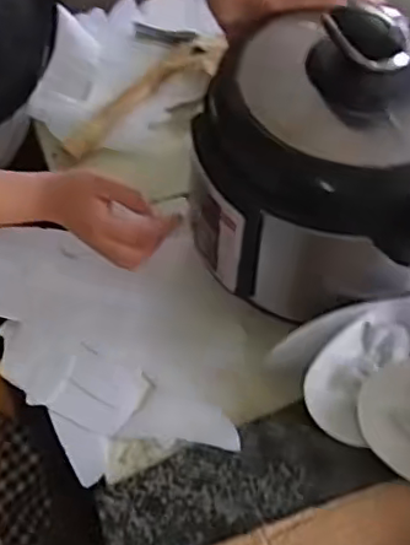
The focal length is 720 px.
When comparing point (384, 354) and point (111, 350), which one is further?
point (111, 350)

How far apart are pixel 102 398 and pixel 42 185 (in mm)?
215

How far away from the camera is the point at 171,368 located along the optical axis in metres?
0.705

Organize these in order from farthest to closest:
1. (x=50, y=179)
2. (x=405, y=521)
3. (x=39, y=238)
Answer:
(x=39, y=238) > (x=50, y=179) > (x=405, y=521)

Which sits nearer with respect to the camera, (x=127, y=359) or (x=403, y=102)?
(x=403, y=102)

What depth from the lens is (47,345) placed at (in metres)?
0.715

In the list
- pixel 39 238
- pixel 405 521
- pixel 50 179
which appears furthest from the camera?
pixel 39 238

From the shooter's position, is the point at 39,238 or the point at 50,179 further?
the point at 39,238

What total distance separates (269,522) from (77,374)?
226 millimetres

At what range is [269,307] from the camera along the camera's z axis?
0.709 m

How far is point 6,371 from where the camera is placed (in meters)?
0.705

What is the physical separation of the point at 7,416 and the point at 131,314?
0.227m

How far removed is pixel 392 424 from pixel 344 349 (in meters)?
0.075

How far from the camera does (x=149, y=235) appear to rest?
698mm

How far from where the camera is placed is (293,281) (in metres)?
0.698

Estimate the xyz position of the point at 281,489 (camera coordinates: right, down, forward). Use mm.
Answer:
(66, 188, 632)

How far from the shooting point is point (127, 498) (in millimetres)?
620

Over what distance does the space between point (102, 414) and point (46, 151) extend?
0.341 metres

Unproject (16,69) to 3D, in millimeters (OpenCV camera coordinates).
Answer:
(-194, -208, 731)

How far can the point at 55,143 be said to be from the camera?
2.777ft

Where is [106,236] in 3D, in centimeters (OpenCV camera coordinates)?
(-9.7, -3.5, 70.3)

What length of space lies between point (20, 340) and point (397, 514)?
385 mm

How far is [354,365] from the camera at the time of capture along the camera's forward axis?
2.090ft
